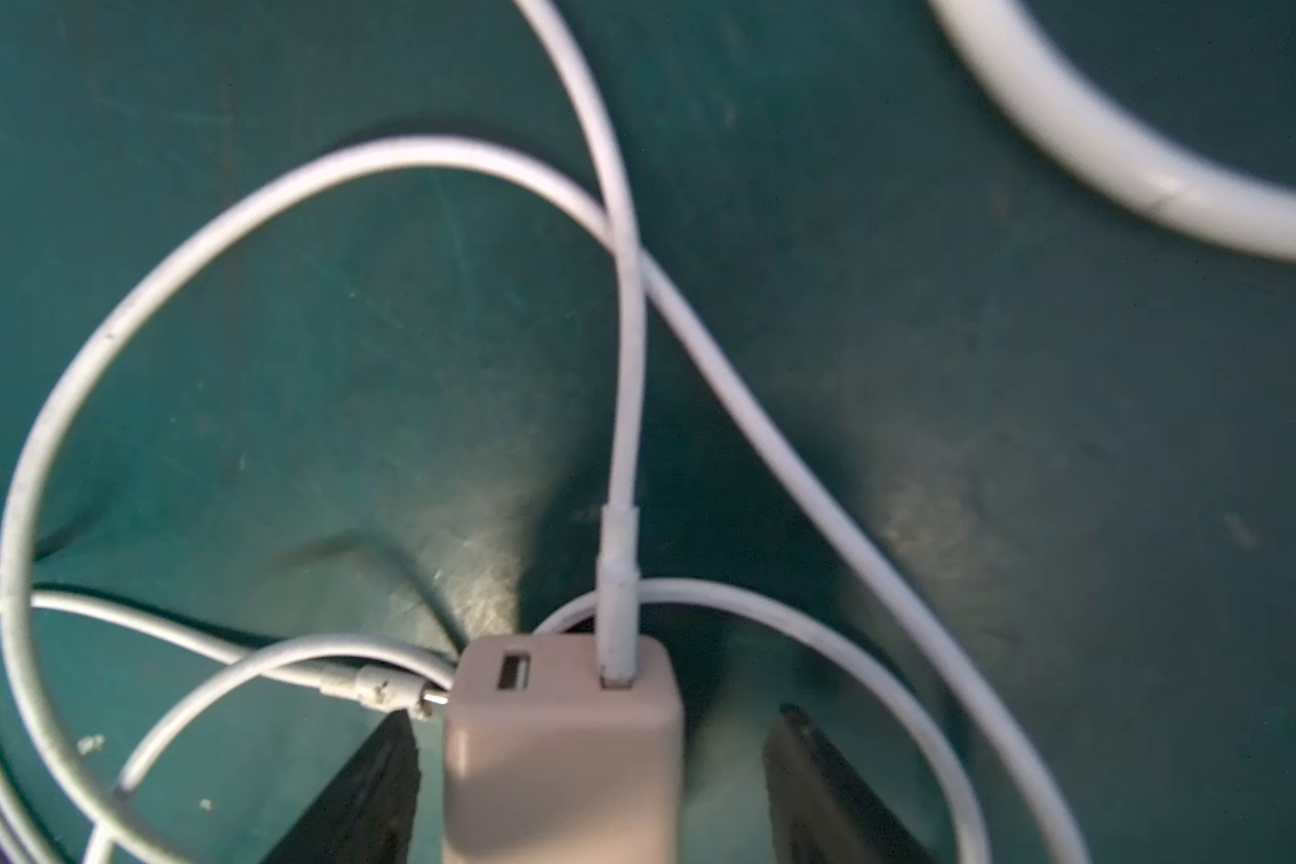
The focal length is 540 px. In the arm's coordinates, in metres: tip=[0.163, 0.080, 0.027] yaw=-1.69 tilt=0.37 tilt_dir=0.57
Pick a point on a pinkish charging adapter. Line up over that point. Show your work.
Pinkish charging adapter: at (562, 780)
Where the gripper would land: (610, 751)
Gap right in the image: about -0.005 m
Gap up in the image: about 0.003 m
Image right, in the arm's axes = (cos(yaw), sin(yaw)) = (cos(-1.69), sin(-1.69)) = (-0.119, -0.993)
Image up, in the arm's axes = (-sin(yaw), cos(yaw)) = (0.993, -0.119)
Move = gap right * image right + gap up * image up = -0.005 * (-0.119, -0.993) + 0.003 * (0.993, -0.119) = (0.004, 0.005) m
New position = tip + move = (0.163, 0.080) + (0.004, 0.005) = (0.167, 0.085) m
Distance to move = sqrt(0.004^2 + 0.005^2) = 0.006 m
Lined up before the move (within 0.02 m)? 0.006 < 0.02, so yes
